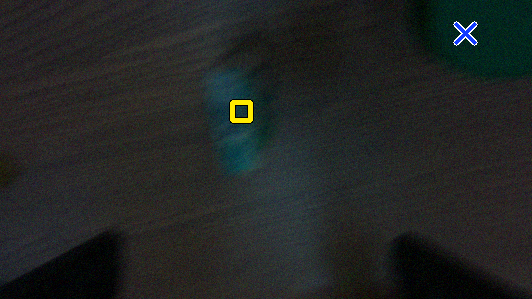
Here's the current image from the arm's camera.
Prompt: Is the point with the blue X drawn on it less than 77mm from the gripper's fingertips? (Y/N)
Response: N.

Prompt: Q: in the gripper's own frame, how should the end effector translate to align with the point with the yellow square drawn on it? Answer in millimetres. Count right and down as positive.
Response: -14, -25

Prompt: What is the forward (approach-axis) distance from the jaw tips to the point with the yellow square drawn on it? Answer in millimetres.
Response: 81

